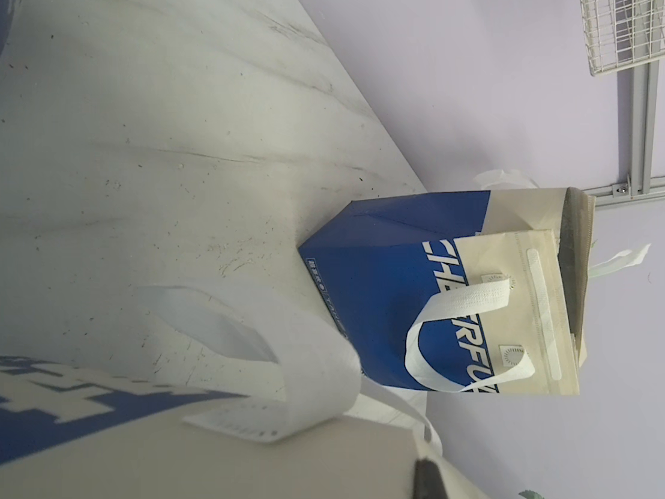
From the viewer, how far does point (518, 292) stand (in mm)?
343

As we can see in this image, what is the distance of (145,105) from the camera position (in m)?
0.348

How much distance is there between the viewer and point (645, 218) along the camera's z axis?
655mm

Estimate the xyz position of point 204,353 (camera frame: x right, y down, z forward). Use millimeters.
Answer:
(-100, 81, 363)

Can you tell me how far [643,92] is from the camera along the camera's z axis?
1.614 ft

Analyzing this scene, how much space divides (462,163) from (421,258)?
1.425 ft

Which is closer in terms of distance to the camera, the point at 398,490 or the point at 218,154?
the point at 398,490

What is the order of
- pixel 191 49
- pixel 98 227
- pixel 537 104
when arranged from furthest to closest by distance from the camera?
1. pixel 537 104
2. pixel 191 49
3. pixel 98 227

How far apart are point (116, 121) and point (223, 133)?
0.093 metres

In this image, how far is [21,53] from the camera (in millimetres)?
289

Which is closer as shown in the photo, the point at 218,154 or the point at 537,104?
the point at 218,154

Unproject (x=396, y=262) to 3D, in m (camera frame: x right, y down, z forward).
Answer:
(0.064, 0.011, 0.387)

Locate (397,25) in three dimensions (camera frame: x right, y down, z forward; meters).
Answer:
(0.090, -0.280, 0.540)

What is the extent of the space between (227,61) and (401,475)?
1.339 feet

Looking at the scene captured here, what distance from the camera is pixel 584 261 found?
0.332 metres

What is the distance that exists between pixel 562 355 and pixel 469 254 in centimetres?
13.4

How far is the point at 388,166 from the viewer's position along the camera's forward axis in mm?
667

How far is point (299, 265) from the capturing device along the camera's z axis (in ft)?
1.535

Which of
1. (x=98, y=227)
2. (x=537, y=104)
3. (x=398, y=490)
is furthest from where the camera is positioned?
(x=537, y=104)

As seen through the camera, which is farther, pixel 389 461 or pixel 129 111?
pixel 129 111

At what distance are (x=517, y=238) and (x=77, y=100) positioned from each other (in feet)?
1.071

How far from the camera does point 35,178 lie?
0.944ft

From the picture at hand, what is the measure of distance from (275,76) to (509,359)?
0.379 m
